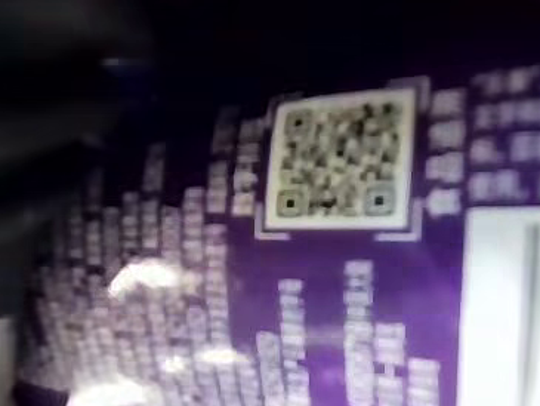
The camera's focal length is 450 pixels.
Input: How far off is the surface at 233,381 from whoever took this picture, in cm? Just the number.
Output: 6.3
Input: Calculate the distance from the surface at 200,366 to the surface at 37,347. Answer in cm. Just the number.
Output: 3.2
Input: Tell me the distance from the camera to the surface at 227,148. Answer in cm. Just the number.
Output: 6.4
